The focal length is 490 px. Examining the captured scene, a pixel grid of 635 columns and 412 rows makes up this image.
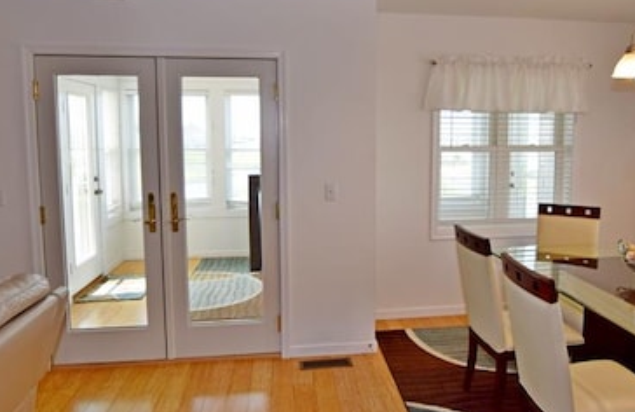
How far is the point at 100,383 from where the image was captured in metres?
3.22

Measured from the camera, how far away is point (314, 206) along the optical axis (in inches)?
131

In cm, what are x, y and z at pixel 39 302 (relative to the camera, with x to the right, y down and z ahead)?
(-113, 39, 215)

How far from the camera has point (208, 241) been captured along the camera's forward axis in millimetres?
3385

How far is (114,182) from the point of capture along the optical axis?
131 inches

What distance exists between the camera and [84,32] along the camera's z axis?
309cm

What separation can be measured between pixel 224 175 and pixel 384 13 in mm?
1797

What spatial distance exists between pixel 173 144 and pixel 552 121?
3.10 metres

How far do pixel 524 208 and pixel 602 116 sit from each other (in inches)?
41.7

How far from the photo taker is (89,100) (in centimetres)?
323

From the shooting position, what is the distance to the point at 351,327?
11.4 feet

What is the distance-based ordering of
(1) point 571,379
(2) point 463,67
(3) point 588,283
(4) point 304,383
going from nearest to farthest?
(1) point 571,379 → (3) point 588,283 → (4) point 304,383 → (2) point 463,67

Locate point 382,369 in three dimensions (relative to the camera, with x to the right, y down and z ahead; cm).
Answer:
(44, 105, 324)

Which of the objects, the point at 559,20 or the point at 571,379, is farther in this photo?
the point at 559,20

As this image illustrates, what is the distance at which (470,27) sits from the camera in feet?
12.6

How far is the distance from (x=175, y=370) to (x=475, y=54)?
3211 mm

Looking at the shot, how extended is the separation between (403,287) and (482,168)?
121 cm

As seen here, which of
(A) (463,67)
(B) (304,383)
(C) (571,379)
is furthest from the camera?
(A) (463,67)

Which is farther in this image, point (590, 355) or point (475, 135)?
point (475, 135)

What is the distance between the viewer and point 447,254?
13.4 feet

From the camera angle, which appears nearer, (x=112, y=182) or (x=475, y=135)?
(x=112, y=182)

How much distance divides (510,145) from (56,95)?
3406 millimetres

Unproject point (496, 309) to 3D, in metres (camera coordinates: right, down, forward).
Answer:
(0.92, 0.53, 2.48)
